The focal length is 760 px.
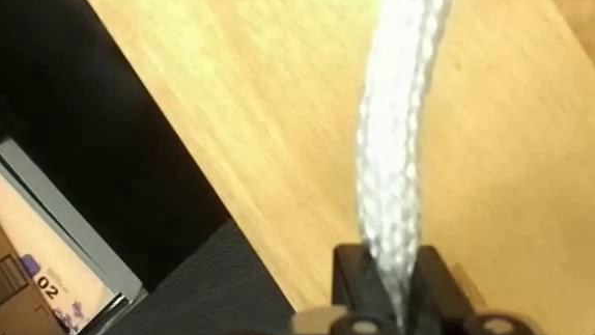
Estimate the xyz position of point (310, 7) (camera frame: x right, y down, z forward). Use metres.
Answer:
(0.005, -0.060, 0.290)

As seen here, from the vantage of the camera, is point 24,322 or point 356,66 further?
point 24,322

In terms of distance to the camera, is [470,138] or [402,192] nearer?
[402,192]

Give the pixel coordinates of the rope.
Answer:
(404, 73)

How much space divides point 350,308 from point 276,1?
175 millimetres

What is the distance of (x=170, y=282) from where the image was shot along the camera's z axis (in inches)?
54.13

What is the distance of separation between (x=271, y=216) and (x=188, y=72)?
68 mm

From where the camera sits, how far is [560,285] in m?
0.291

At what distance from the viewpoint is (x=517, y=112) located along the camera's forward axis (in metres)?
0.280

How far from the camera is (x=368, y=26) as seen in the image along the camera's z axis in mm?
286

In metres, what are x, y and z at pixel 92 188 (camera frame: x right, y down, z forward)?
(-0.226, 0.023, 0.827)

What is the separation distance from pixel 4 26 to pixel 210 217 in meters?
0.351

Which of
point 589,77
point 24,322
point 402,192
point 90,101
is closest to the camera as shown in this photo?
point 402,192

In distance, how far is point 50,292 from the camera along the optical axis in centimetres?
77.1

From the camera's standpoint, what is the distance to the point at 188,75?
1.015 ft

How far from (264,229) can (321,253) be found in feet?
0.085

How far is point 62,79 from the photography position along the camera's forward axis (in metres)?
0.931

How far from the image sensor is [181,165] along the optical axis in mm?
1021
